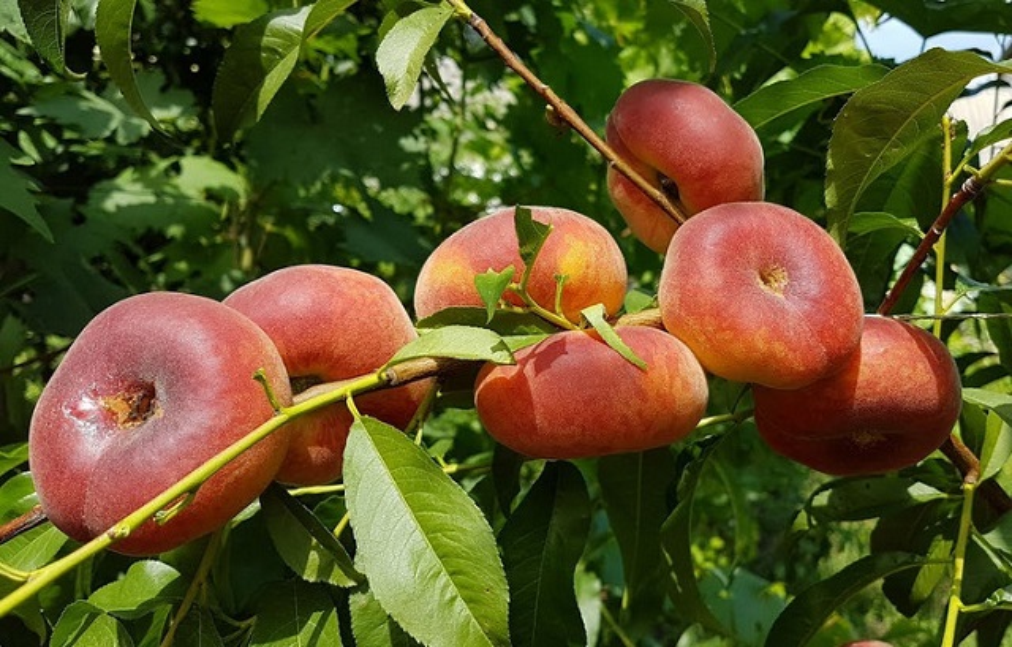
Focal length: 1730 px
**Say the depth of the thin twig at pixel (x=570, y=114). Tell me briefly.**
Roughly 511 millimetres.

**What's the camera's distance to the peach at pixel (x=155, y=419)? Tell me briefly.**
About 431 millimetres from the camera.

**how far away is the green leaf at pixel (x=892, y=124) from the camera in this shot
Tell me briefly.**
491 millimetres.

